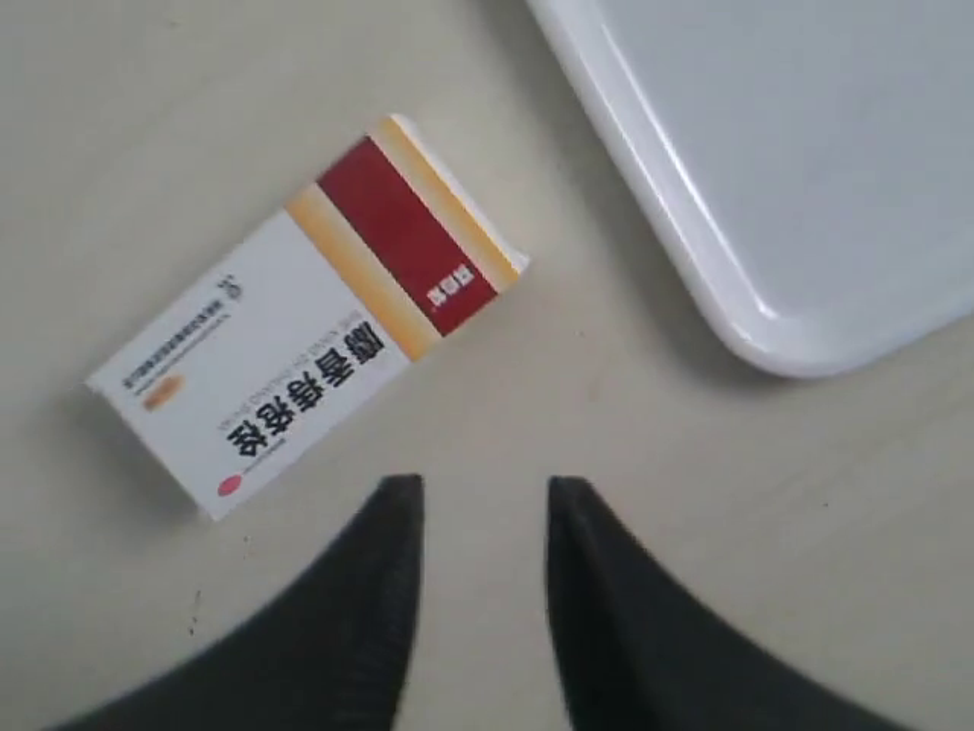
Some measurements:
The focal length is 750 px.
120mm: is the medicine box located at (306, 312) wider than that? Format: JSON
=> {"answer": false}
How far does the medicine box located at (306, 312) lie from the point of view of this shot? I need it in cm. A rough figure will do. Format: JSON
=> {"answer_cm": 22}
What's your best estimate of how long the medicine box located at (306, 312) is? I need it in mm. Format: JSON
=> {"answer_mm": 125}
